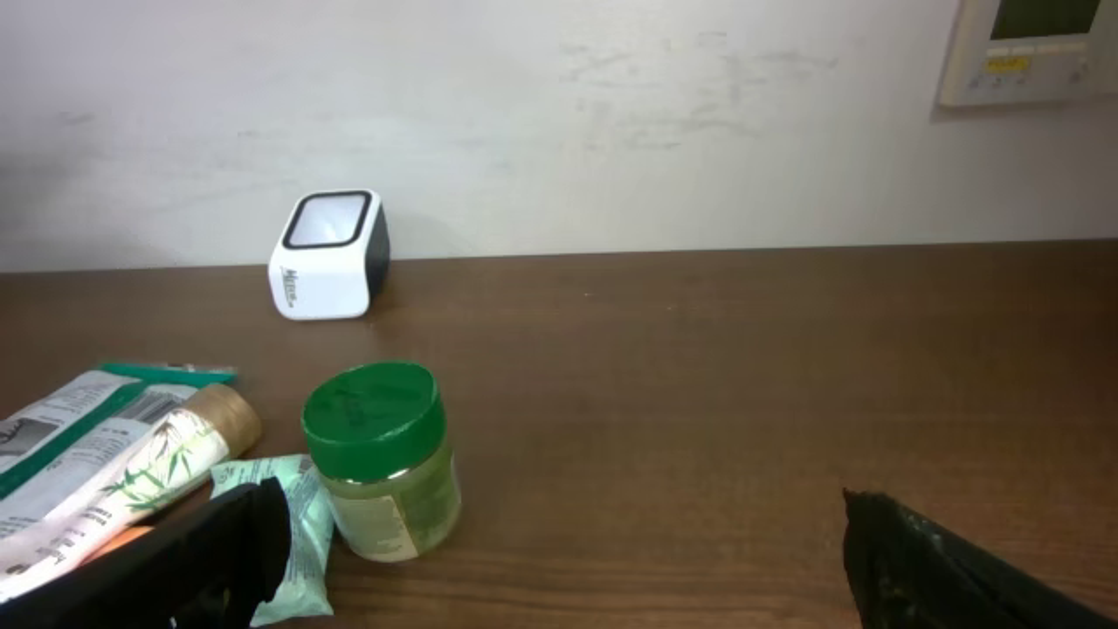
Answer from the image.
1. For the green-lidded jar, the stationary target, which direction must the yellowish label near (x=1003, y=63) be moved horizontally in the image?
left
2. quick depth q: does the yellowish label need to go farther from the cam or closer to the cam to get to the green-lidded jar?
closer
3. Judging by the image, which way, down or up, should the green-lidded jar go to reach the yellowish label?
up
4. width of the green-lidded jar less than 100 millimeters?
yes
